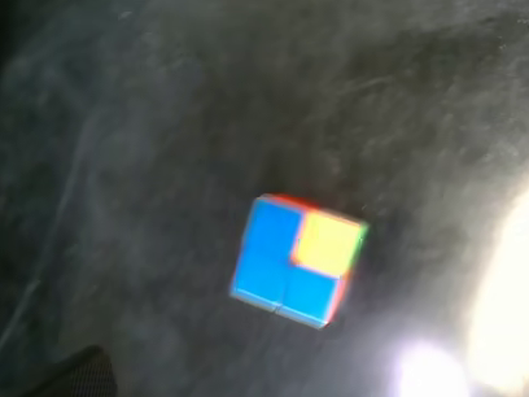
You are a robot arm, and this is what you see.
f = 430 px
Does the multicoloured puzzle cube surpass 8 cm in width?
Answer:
Nope
